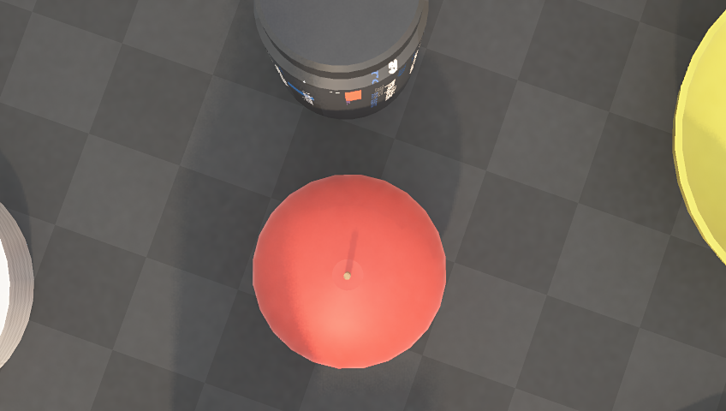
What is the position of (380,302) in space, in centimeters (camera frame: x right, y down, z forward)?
(0.7, 3.7, 27.7)

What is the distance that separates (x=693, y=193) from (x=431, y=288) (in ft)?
0.44

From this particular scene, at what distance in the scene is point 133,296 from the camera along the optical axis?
350 millimetres

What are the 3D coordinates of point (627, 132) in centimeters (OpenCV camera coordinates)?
(12.8, -3.5, 35.3)

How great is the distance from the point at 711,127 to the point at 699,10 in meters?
0.06

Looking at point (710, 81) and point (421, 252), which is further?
point (710, 81)

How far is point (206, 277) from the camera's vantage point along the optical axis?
1.149ft

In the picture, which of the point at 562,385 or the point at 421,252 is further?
the point at 562,385

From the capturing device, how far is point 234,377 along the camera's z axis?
13.71 inches

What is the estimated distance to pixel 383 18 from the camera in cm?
26.0

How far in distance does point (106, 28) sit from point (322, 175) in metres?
0.13

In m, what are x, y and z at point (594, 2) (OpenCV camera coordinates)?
(0.113, -0.099, 0.356)

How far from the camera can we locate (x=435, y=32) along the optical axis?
0.36 m

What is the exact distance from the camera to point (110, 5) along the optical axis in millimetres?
356

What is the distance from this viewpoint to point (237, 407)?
1.140 feet

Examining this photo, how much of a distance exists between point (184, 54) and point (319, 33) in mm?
120

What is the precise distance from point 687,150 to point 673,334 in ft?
0.29

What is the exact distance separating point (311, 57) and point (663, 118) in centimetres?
19.0

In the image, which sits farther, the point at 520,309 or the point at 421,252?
the point at 520,309

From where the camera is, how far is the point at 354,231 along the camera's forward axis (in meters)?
0.28

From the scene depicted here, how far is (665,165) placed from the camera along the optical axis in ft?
1.16
